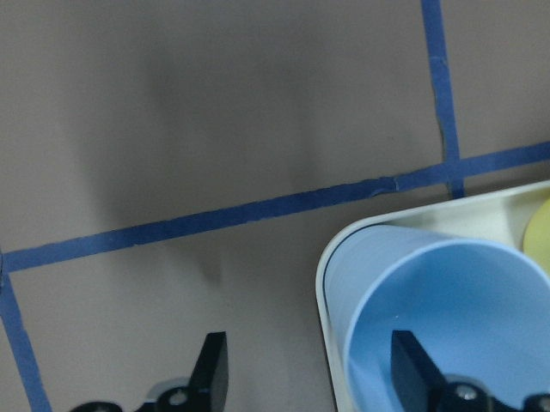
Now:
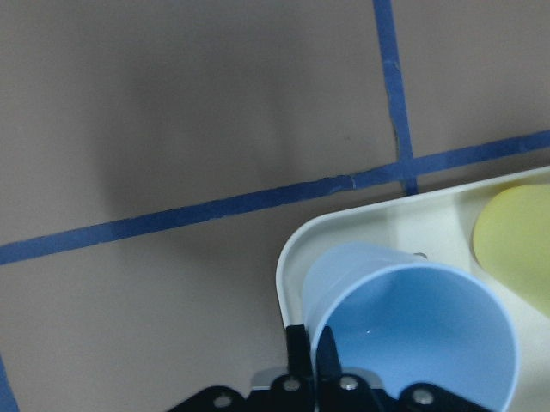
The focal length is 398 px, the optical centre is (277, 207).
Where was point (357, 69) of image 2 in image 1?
[402, 67]
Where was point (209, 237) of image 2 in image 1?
[247, 239]
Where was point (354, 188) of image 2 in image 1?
[397, 190]
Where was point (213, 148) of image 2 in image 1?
[253, 148]
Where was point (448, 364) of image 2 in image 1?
[502, 378]
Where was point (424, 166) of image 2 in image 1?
[472, 167]
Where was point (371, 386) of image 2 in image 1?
on the gripper
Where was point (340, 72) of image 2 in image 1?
[385, 70]
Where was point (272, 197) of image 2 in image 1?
[312, 199]
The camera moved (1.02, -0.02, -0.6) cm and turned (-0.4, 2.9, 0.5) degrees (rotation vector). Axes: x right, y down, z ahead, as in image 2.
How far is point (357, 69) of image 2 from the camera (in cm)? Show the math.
Match in image 1: (402, 67)
Lens distortion: small
Without the rotation = (402, 67) rotated by (0.4, -2.9, -0.5) degrees = (379, 65)
Disparity in x = 379 - 357 = 22 px
Pixels from centre = 379 - 277 = 102 px
Depth = (focal length * move right - pixels from centre * move ahead) / disparity = (398 * 1.02 - 102 * (-0.6)) / 22 = (405.96 - (-61.2)) / 22 = 467.16 / 22 = 21.2 cm
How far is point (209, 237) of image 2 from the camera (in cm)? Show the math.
Match in image 1: (247, 239)
Lens distortion: small
Without the rotation = (247, 239) rotated by (0.4, -2.9, -0.5) degrees = (227, 237)
Disparity in x = 227 - 209 = 18 px
Pixels from centre = 227 - 277 = -50 px
Depth = (focal length * move right - pixels from centre * move ahead) / disparity = (398 * 1.02 - (-50) * (-0.6)) / 18 = (405.96 - 30) / 18 = 375.96 / 18 = 20.9 cm
